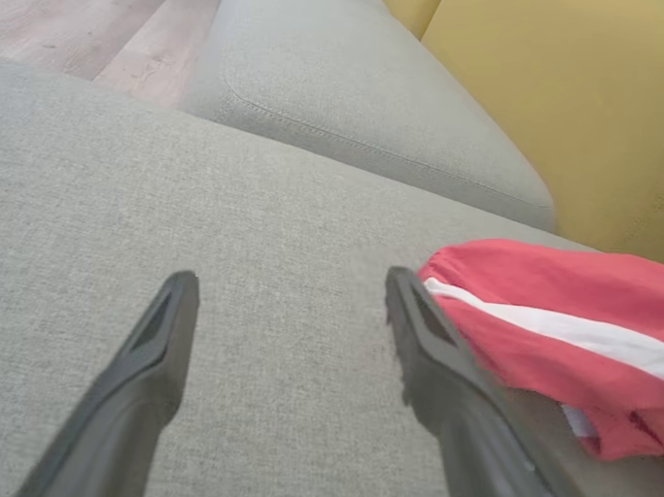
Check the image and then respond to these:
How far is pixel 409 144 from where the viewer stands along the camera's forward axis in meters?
0.643

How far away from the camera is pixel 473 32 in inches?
49.34

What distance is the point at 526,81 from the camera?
98.8 centimetres

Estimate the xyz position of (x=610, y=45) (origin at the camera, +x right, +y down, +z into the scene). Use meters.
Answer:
(0.458, -0.337, 0.809)

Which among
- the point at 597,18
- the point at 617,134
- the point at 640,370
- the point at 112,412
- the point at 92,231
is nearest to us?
the point at 112,412

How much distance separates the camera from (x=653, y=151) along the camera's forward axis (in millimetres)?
681

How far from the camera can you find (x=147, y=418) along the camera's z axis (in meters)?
0.072

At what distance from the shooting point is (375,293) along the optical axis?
28.5 centimetres

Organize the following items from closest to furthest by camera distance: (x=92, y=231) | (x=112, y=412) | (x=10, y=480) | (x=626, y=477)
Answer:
(x=112, y=412) < (x=10, y=480) < (x=92, y=231) < (x=626, y=477)

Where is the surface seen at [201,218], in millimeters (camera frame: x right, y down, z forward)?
(-77, -18, 276)

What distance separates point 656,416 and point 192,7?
7.384 ft

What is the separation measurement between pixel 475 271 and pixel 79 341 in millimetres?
217

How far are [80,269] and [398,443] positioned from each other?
6.48 inches

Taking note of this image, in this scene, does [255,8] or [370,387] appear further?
[255,8]

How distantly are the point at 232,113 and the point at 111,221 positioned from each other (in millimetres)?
362

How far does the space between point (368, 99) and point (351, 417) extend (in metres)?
0.533

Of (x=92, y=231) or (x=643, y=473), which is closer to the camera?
(x=92, y=231)

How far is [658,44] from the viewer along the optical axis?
72.6cm

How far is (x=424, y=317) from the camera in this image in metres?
0.092

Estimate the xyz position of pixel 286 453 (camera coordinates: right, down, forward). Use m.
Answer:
(-0.018, 0.081, 0.187)

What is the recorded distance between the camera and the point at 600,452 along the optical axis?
239 millimetres

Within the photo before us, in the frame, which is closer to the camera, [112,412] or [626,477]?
[112,412]

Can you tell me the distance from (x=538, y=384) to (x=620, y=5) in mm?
870
